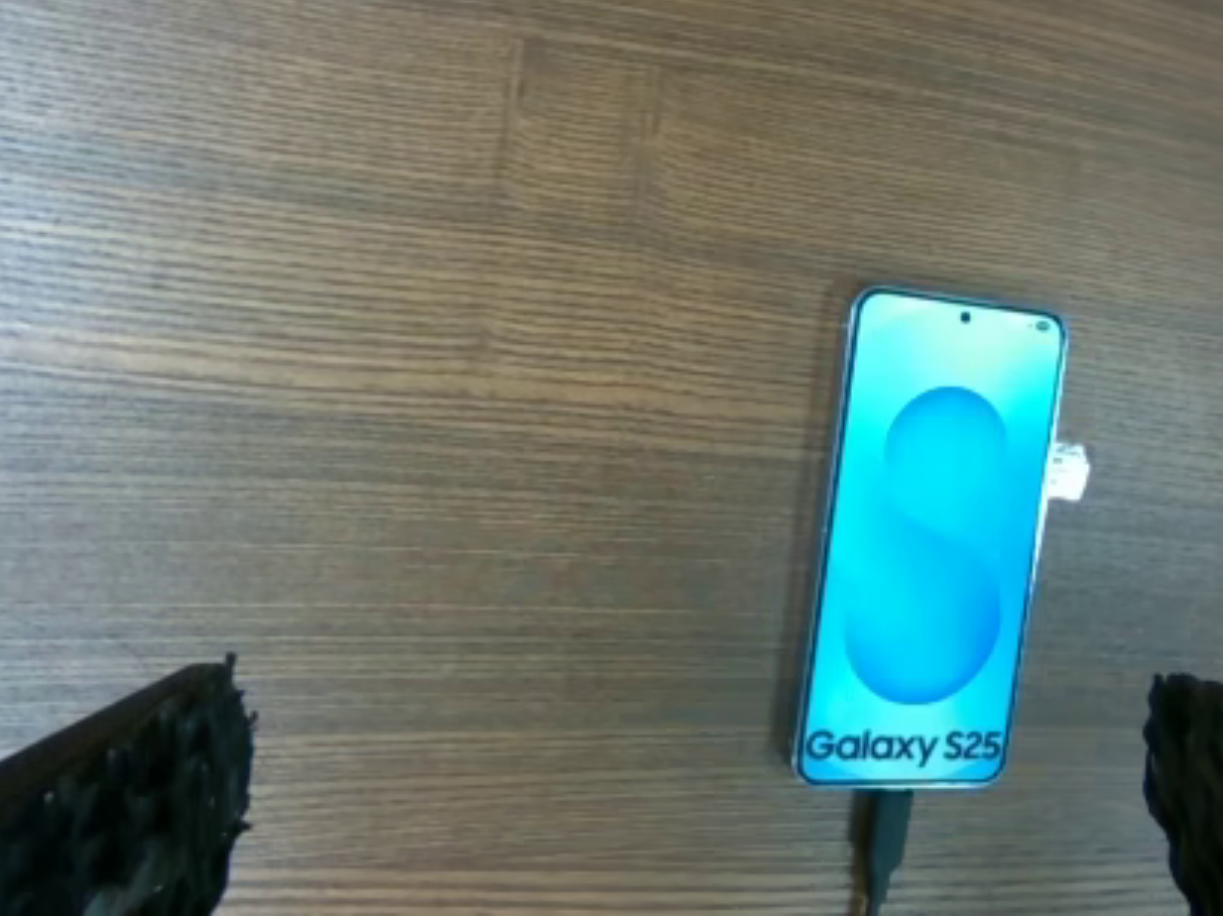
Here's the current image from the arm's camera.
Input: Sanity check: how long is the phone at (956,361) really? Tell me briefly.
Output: About 5.7 inches, I think.
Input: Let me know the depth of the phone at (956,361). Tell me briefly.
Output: Around 11.0 inches.
